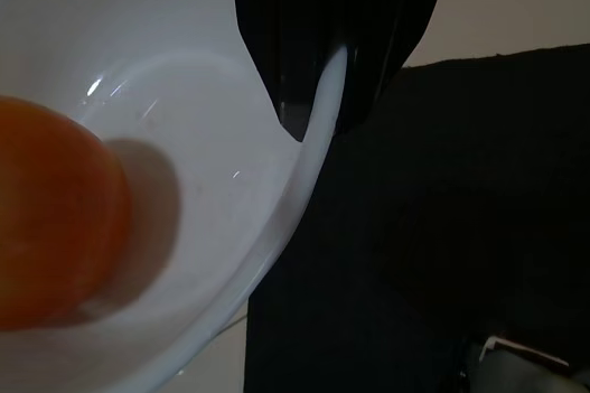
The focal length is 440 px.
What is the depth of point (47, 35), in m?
0.162
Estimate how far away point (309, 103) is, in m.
0.079
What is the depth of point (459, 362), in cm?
43.1
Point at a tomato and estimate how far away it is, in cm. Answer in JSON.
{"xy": [27, 197], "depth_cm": 11.1}
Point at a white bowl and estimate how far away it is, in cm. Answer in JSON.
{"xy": [99, 18], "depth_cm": 16.1}
